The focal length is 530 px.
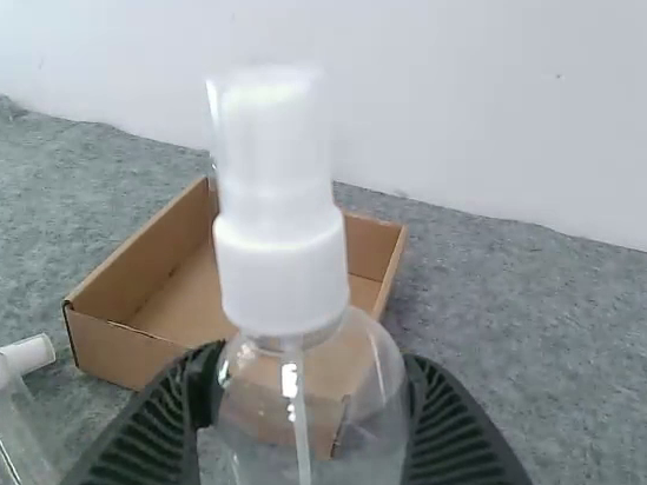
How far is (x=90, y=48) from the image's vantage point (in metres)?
0.518

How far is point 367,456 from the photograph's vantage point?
112mm

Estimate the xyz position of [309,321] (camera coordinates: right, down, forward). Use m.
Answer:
(-0.003, 0.015, 0.100)

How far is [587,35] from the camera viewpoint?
1.316ft

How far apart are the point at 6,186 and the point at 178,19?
207mm

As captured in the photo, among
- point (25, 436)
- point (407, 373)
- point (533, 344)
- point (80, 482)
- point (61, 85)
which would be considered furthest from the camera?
point (61, 85)

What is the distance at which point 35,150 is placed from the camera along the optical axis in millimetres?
501

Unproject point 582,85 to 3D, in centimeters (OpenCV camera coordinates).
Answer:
(20.1, -12.2, 42.3)

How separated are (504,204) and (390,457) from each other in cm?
42.5

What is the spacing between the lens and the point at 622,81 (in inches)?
16.28

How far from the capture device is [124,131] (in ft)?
1.867

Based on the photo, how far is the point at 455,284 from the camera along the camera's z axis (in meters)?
0.404

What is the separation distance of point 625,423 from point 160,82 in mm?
474

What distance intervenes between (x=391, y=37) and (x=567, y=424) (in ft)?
1.017

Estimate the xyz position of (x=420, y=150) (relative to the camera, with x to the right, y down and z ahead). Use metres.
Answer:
(0.089, -0.085, 0.493)

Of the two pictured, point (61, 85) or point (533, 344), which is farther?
point (61, 85)

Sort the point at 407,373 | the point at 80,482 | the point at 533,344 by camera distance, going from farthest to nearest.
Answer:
1. the point at 533,344
2. the point at 407,373
3. the point at 80,482

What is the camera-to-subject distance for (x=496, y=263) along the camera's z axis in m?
0.432

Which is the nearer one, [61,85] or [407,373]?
[407,373]

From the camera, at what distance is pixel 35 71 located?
552mm

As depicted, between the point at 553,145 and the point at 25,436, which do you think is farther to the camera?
the point at 553,145

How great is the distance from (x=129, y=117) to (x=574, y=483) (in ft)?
1.655

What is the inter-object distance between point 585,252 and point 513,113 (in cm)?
13.2
